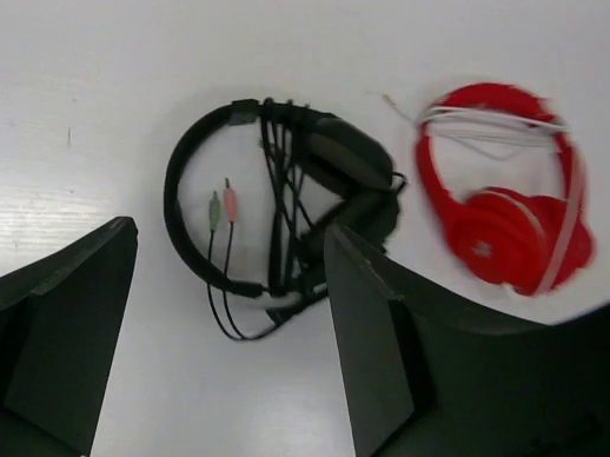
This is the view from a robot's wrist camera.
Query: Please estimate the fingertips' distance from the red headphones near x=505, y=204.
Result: 13 inches
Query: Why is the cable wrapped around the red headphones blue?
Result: That cable is white, not blue.
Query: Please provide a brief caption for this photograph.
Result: Two pairs of headphones, one black and one red, rest on a white surface beneath a dark gripper.
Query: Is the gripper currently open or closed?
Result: The gripper is open, with a wide gap between its two fingers.
